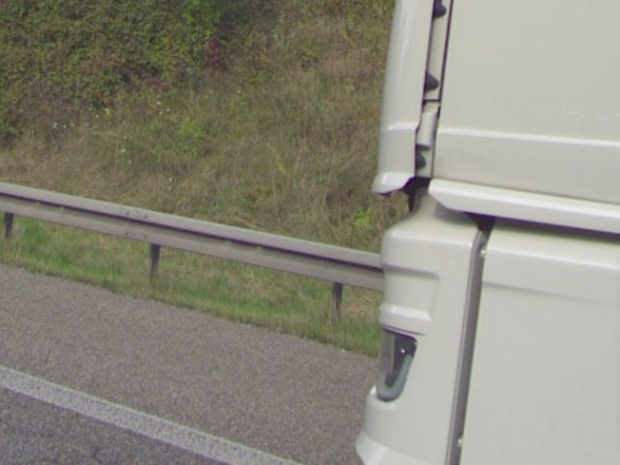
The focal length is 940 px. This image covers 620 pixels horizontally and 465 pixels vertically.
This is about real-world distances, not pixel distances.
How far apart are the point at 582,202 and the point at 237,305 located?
704 cm

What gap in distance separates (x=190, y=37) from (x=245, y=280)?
6.24 metres

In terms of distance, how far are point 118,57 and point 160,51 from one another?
89 centimetres

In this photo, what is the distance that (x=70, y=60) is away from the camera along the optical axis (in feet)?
53.2

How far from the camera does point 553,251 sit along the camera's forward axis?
7.31 ft

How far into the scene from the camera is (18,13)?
56.2ft

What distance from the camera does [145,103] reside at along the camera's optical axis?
15.6m

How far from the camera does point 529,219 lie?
222 cm

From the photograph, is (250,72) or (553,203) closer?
(553,203)

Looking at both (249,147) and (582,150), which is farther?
(249,147)

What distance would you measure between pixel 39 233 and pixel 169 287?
398 centimetres

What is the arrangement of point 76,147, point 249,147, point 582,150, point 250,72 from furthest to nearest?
point 250,72
point 76,147
point 249,147
point 582,150

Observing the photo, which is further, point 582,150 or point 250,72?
point 250,72

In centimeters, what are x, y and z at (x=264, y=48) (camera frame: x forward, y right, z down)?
(1689, -83, -323)

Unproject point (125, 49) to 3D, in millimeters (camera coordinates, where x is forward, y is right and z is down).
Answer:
(16502, -3338, -3155)

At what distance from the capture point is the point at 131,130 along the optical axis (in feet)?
50.0

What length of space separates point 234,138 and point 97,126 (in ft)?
7.79

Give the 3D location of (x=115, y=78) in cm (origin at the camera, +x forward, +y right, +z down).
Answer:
(1609, -343, -260)

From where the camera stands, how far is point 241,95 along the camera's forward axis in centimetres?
1621

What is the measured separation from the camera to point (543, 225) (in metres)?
2.23

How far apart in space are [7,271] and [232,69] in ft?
28.2

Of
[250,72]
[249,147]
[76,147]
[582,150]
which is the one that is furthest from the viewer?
[250,72]

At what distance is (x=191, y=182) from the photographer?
13.6 meters
